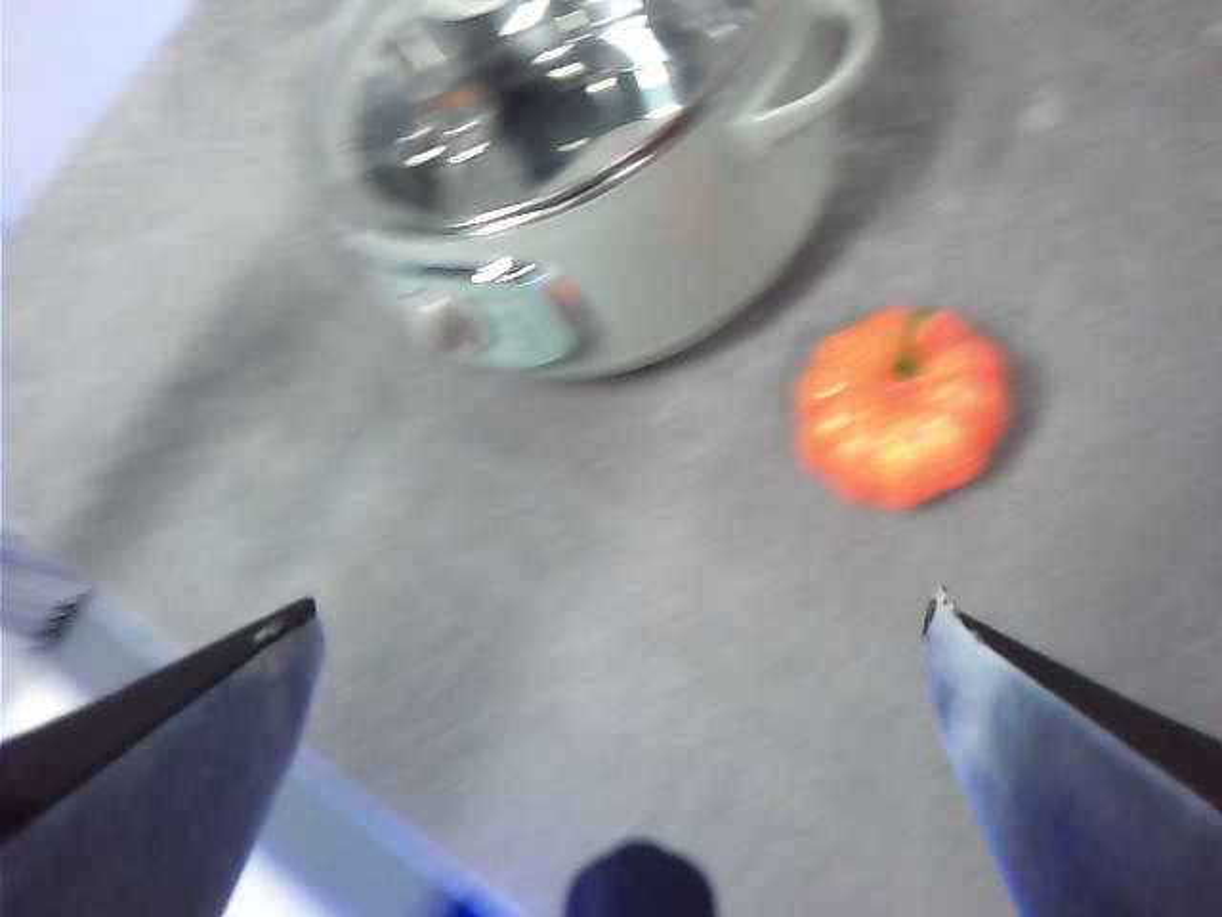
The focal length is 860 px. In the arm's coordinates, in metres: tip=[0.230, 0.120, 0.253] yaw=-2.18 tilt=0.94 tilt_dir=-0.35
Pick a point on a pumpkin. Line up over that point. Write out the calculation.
Pumpkin: pixel (902, 405)
Where the gripper would land: (817, 823)
Offset right in the picture ≈ 0.054 m
Offset up in the picture ≈ 0.144 m
Picture right, in the arm's axes = (cos(yaw), sin(yaw)) = (cos(-2.18), sin(-2.18)) = (-0.572, -0.820)
Picture up, in the arm's axes = (-sin(yaw), cos(yaw)) = (0.820, -0.572)
Move = offset right × picture right + offset up × picture up = 0.054 × (-0.572, -0.820) + 0.144 × (0.820, -0.572) = (0.087, -0.127) m
Target = tip + move = (0.230, 0.120) + (0.087, -0.127) = (0.317, -0.007) m
Distance to move = √(0.087² + (-0.127)²) = 0.154 m
Lined up already (within 0.02 m)? 0.154 ≥ 0.02, so no
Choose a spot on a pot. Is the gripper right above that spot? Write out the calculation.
Pot: pixel (631, 251)
Where the gripper would land: (817, 823)
Offset right in the picture ≈ -0.043 m
Offset up in the picture ≈ 0.207 m
Picture right, in the arm's axes = (cos(yaw), sin(yaw)) = (cos(-2.18), sin(-2.18)) = (-0.572, -0.820)
Picture up, in the arm's axes = (-sin(yaw), cos(yaw)) = (0.820, -0.572)
Move = offset right × picture right + offset up × picture up = -0.043 × (-0.572, -0.820) + 0.207 × (0.820, -0.572) = (0.194, -0.083) m
Target = tip + move = (0.230, 0.120) + (0.194, -0.083) = (0.424, 0.037) m
Distance to move = √(0.194² + (-0.083)²) = 0.211 m
Lined up (within 0.02 m)? 0.211 ≥ 0.02, so no
